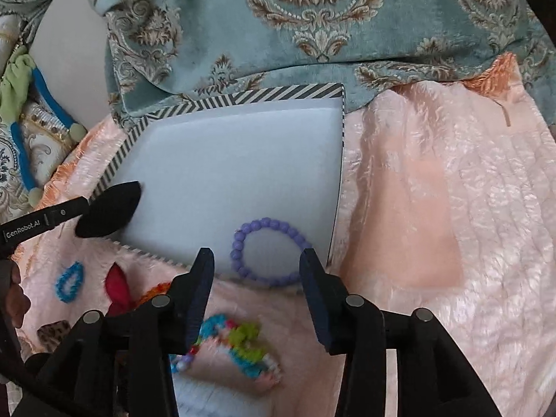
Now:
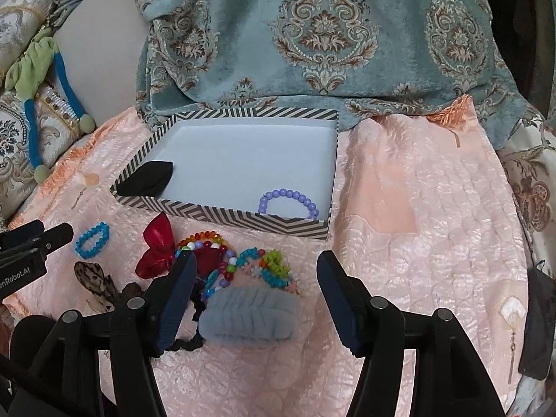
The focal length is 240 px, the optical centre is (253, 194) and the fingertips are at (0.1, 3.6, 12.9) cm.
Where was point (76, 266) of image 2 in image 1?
[41, 331]
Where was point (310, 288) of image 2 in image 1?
[294, 377]
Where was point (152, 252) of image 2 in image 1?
[115, 306]
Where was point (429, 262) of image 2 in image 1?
[472, 330]
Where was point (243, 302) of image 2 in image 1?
[192, 406]
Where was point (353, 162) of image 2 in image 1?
[369, 164]
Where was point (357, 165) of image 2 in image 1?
[375, 170]
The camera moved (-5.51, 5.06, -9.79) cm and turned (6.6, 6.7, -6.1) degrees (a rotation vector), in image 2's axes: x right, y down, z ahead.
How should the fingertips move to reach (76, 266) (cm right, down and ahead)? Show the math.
Match in image 1: (41, 331)
Lens distortion: too large to triangulate
Depth by eye ≈ 19.3 cm
Right of the camera ≈ -18.5 cm
Down from the camera ≈ 7.5 cm
From the fingertips = (right, down, depth) − fingertips = (-18.5, 7.5, 19.3) − (0.1, 3.6, 12.9) = (-18.6, 3.9, 6.4) cm
If I closed now, would that point be between the fingertips? no
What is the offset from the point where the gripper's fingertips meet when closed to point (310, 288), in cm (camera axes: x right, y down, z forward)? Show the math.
Match in image 1: (294, 377)
Lens distortion: too large to triangulate
Depth by eye ≈ 21.2 cm
Right of the camera ≈ 5.5 cm
Down from the camera ≈ 8.9 cm
From the fingertips = (right, down, depth) − fingertips = (5.5, 8.9, 21.2) − (0.1, 3.6, 12.9) = (5.4, 5.3, 8.3) cm
If I closed now, would that point be between the fingertips? no
